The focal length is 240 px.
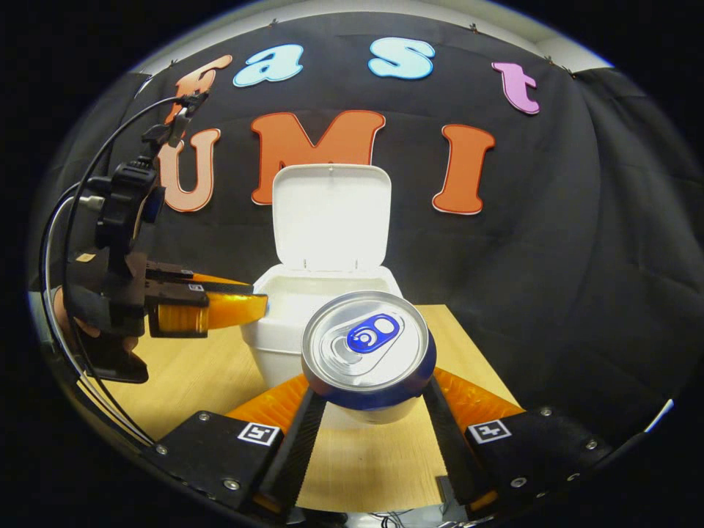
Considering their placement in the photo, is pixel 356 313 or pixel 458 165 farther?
pixel 458 165

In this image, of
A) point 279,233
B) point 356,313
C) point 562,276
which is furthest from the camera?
point 562,276

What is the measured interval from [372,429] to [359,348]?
1.195 ft

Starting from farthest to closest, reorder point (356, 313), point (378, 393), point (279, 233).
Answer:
point (279, 233)
point (356, 313)
point (378, 393)

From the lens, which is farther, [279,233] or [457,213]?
[457,213]

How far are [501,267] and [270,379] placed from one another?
708 mm

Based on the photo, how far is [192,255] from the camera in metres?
0.69

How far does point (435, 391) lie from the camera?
102 mm

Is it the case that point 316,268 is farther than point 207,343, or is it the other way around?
point 207,343

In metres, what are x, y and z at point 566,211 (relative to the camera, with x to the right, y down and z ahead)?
(0.581, -0.173, 0.424)

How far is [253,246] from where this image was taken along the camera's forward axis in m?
0.66

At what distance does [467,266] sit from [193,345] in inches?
33.04

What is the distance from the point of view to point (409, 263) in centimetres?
66.5

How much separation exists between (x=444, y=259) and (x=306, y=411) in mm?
640

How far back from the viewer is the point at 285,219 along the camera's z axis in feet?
1.19

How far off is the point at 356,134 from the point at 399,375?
576mm

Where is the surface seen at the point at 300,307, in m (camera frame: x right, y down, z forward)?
(-0.091, 0.086, 0.397)

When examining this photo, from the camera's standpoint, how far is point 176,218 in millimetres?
626

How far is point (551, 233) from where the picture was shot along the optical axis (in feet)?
1.58

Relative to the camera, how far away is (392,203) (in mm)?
579

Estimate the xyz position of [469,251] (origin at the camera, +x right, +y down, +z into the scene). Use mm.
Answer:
(347, -43, 633)

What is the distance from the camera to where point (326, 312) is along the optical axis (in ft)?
0.36

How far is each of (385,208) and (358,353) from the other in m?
0.29
